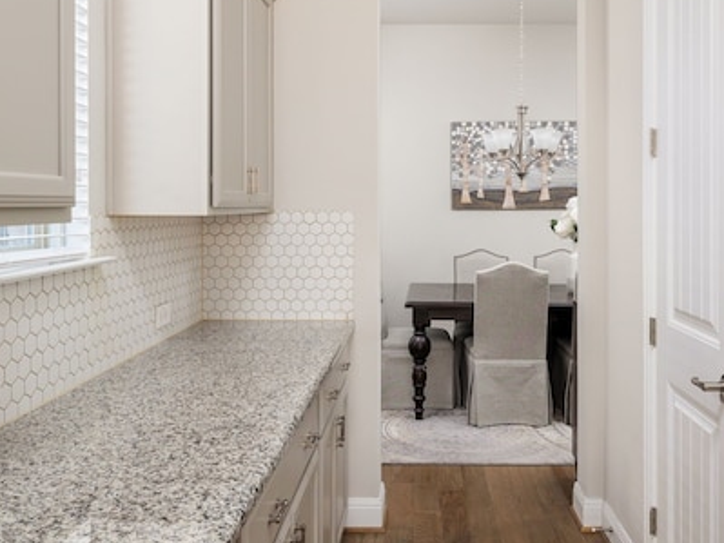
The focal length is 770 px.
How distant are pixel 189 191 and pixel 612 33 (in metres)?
1.77

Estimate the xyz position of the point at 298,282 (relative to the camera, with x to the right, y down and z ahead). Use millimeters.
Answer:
(-258, 43, 3177)

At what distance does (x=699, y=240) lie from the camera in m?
2.01

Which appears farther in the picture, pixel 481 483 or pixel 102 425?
pixel 481 483

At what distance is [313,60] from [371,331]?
1.14 meters

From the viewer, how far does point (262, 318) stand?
3.19 meters

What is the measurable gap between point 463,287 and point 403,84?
184 centimetres

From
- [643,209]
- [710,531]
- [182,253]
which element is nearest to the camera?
[710,531]

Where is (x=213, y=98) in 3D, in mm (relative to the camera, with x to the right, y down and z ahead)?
(-431, -502, 2238)

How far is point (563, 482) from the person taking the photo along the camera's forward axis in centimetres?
377

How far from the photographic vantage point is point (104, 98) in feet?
7.23

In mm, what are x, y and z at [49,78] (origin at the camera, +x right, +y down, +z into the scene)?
(-491, -304, 1227)

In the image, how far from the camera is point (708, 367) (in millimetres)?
1951

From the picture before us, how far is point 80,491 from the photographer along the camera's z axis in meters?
1.29

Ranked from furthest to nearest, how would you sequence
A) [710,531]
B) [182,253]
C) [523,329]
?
1. [523,329]
2. [182,253]
3. [710,531]

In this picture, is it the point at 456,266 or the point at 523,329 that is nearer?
the point at 523,329

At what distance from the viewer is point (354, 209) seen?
3.15 metres

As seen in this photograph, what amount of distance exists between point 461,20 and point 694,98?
4.35 meters

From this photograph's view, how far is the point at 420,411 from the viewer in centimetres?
486

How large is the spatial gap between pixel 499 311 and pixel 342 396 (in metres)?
1.86

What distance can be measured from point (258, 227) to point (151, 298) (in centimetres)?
68

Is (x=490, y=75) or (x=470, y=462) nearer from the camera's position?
(x=470, y=462)

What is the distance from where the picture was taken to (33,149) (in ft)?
3.89
